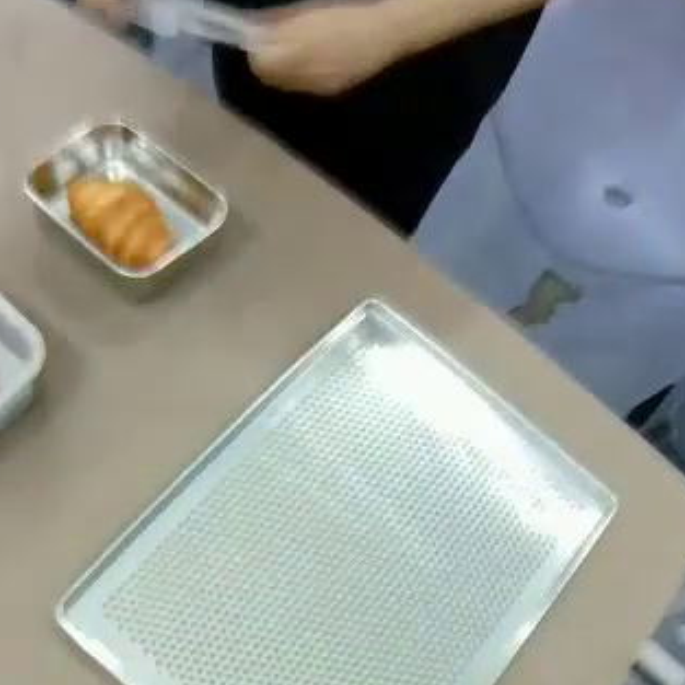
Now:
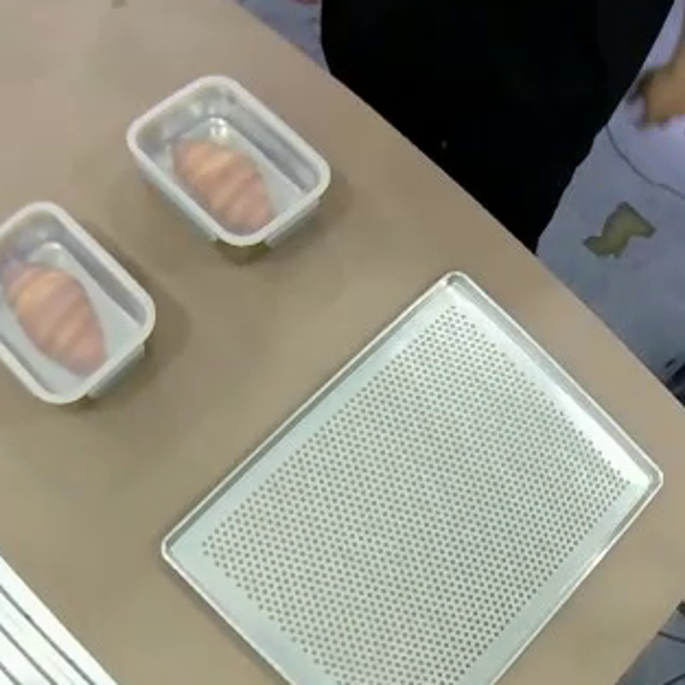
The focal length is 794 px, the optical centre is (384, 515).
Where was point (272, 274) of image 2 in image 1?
[171, 311]
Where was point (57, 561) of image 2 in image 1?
out of view
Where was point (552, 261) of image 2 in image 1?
hidden
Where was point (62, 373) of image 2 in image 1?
out of view
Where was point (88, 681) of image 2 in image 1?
out of view
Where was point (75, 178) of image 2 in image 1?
out of view
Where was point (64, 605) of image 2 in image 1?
out of view
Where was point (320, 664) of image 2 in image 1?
out of view
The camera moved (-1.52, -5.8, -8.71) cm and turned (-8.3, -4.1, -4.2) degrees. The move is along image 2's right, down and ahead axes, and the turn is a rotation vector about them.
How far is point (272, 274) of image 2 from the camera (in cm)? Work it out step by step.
Same point in image 1: (171, 311)
Lens distortion: too large to triangulate
Estimated depth: about 75.6 cm
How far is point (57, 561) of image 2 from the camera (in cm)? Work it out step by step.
Same point in image 1: out of view, so can't triangulate
Estimated depth: about 68.1 cm
